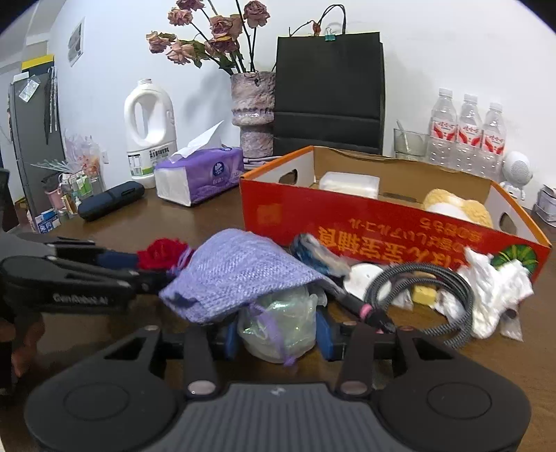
What's the camera depth reading for the spot at pixel (64,185)?
Around 1317 millimeters.
Give the depth of the spot at pixel (364,149) relative to the camera.
Around 507 millimeters.
Which is nearer to the camera, would you say: the spot at pixel (452,129) or the spot at pixel (261,114)?
The spot at pixel (452,129).
Compute the depth of the spot at pixel (428,68) in camera coordinates.
Around 418 millimeters.
what depth is the spot at pixel (90,103) at
Around 1156 millimeters.
